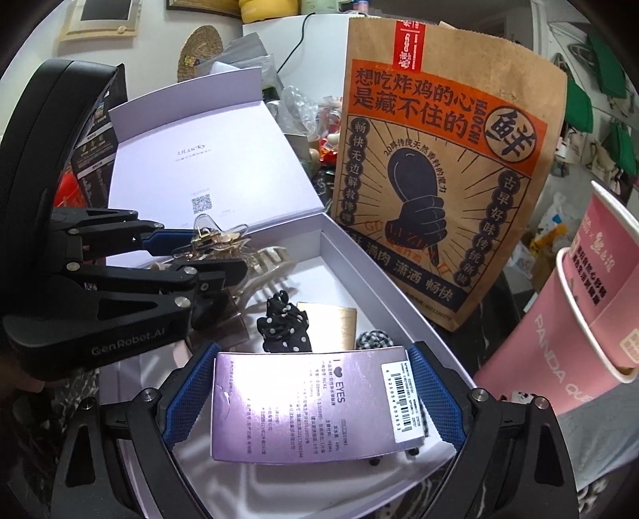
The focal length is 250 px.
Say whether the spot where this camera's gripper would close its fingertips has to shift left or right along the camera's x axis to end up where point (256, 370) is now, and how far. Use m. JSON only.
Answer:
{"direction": "left", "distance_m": 0.026}

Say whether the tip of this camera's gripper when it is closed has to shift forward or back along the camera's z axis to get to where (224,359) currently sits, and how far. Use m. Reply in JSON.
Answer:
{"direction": "back", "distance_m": 0.029}

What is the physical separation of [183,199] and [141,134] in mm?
164

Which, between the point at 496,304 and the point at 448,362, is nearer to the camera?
the point at 448,362

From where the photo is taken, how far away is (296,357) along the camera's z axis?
104 millimetres

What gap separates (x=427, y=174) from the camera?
0.15 m

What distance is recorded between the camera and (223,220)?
209mm

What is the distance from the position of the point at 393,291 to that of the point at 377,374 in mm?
81

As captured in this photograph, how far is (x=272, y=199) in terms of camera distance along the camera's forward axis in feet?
0.74

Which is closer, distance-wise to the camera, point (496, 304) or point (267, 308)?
point (267, 308)

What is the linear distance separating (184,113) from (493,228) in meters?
0.38

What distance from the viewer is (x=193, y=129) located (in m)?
0.25

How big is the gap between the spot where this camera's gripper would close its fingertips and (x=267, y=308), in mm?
38

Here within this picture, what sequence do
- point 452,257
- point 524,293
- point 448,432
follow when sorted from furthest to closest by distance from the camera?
point 524,293
point 452,257
point 448,432

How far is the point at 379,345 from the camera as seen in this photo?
168 mm

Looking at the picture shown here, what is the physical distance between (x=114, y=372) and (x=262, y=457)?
0.14 meters

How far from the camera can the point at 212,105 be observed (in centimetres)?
26.5

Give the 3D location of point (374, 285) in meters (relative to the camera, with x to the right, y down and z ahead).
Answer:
(0.047, 0.010, 0.188)

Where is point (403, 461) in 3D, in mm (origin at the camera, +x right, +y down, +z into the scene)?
(61, 130, 124)

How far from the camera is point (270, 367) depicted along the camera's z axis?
10.1 cm

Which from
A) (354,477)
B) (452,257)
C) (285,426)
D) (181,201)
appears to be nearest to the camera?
(285,426)

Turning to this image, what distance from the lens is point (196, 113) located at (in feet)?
0.86

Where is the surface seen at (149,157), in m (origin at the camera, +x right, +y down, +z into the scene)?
(-0.198, -0.139, 0.224)

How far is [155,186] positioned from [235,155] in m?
0.09

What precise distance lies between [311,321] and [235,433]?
3.75 inches

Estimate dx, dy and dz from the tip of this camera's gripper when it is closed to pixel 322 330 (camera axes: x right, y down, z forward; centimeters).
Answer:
(0.4, 0.2, 3.2)

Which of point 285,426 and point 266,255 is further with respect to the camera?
point 266,255
